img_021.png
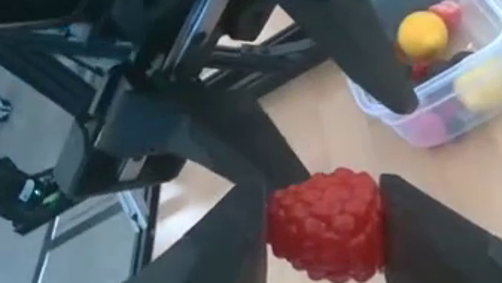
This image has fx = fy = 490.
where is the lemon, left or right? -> right
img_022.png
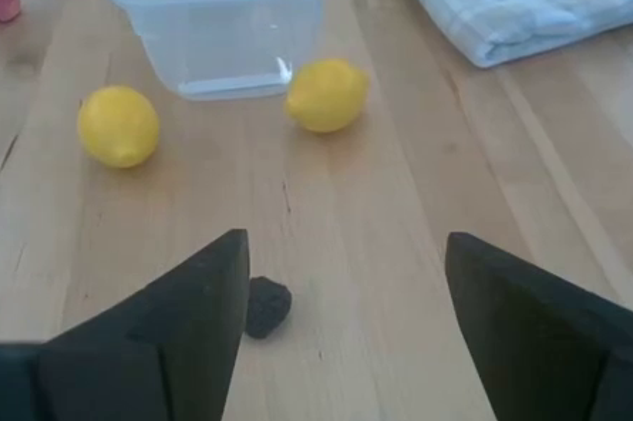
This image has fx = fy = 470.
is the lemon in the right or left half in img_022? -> left
